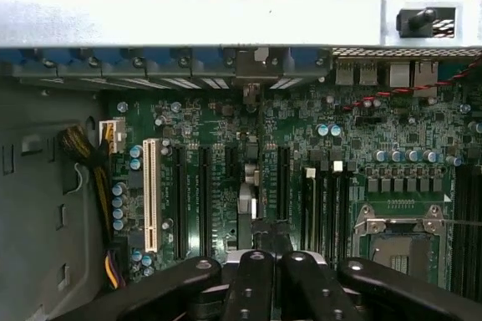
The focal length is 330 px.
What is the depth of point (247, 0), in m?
0.11
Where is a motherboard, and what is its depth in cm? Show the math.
Pixel: (362, 181)
Edges: (112, 182), (470, 186)
Apparent size = √((470 − 112)² + (186 − 182)²) = 358 px
Real size ≈ 28.5 cm
Depth = focal length × real size / apparent size = 330 × 28.5 / 358 = 26.3 cm
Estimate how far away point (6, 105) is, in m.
0.15
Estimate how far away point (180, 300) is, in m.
0.09
